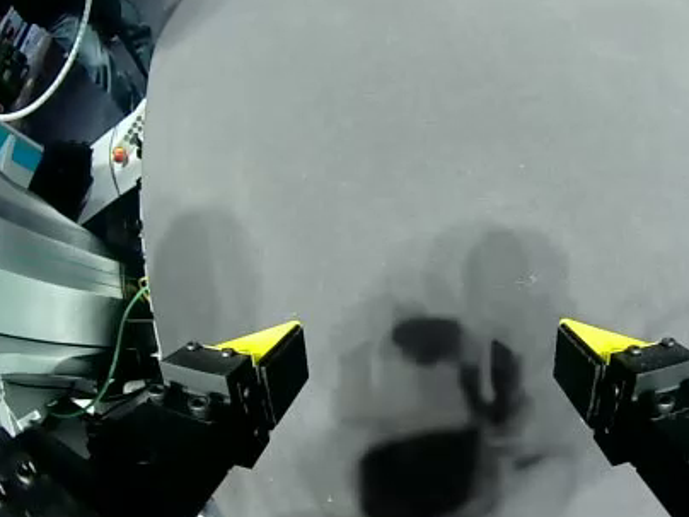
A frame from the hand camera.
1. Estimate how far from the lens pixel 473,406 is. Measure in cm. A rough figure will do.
Looks like 22cm.
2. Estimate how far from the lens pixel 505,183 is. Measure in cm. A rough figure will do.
Looks like 24cm.
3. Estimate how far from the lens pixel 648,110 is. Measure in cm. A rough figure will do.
Looks like 21cm.
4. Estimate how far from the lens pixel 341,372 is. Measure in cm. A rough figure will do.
Looks like 26cm.
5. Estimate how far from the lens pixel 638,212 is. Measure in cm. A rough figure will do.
Looks like 20cm.
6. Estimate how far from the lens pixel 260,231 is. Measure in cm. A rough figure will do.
Looks like 30cm.
